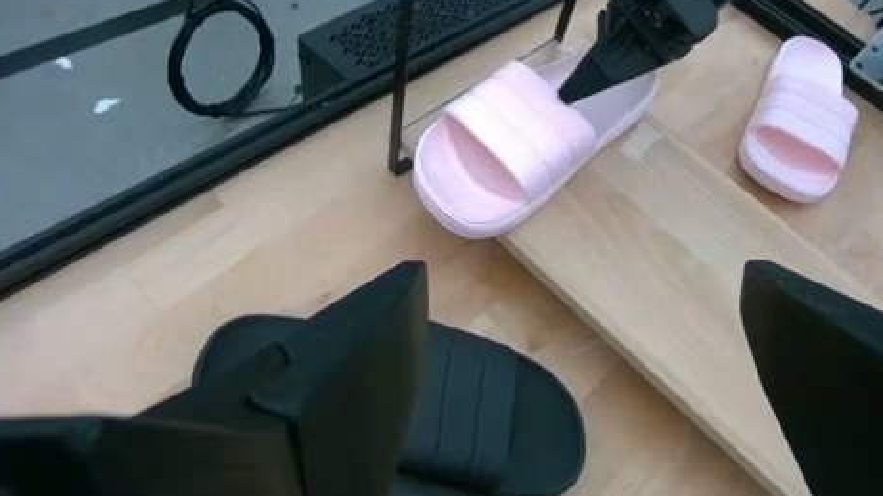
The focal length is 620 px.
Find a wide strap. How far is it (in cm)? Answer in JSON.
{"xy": [456, 450], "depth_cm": 34.7}
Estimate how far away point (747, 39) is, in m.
0.79
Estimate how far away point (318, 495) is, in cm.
6.5
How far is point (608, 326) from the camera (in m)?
0.43
